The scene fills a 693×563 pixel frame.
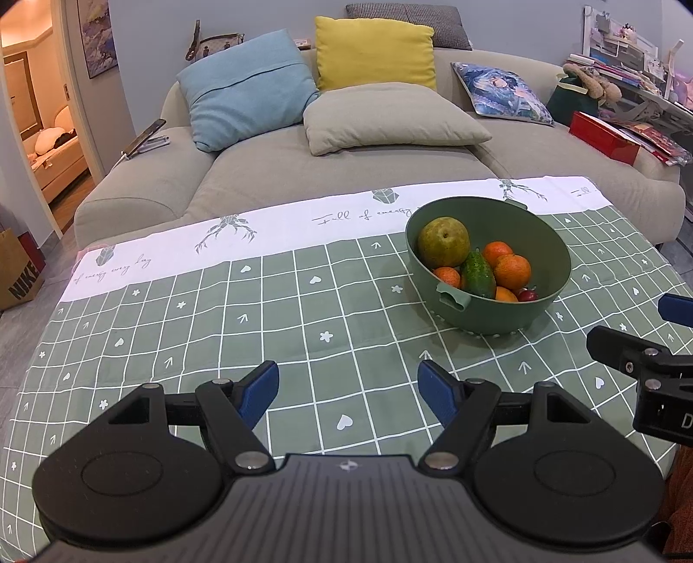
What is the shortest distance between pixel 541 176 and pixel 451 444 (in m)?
0.787

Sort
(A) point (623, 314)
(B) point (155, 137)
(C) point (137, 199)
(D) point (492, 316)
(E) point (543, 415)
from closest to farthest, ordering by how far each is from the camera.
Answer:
(E) point (543, 415) < (D) point (492, 316) < (A) point (623, 314) < (C) point (137, 199) < (B) point (155, 137)

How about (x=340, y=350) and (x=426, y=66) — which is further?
(x=426, y=66)

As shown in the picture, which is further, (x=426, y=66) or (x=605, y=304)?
(x=426, y=66)

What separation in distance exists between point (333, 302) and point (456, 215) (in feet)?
0.656

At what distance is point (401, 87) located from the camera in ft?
2.746

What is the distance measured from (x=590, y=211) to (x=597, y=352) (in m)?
0.569

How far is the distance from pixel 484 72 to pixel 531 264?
39.29 inches

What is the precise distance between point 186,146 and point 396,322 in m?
0.865

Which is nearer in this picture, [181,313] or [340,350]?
[340,350]

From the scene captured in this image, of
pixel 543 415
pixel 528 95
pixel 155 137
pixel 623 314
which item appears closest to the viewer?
pixel 543 415

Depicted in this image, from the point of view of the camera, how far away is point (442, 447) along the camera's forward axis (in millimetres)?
64

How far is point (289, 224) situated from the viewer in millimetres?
527

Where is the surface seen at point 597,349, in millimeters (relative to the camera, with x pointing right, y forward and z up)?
(130, 129, -31)

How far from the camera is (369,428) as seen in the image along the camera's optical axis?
0.272m

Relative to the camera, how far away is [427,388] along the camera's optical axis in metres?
0.133

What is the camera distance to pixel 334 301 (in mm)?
387

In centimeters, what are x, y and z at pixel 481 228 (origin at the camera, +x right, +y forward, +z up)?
(18.3, 41.2, 8.5)

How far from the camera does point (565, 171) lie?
2.163 ft

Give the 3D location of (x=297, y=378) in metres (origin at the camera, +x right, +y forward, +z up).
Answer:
(-0.051, 0.314, -0.089)

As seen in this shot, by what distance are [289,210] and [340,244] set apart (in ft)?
0.486

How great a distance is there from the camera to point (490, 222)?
40.4 centimetres

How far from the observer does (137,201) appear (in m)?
0.597
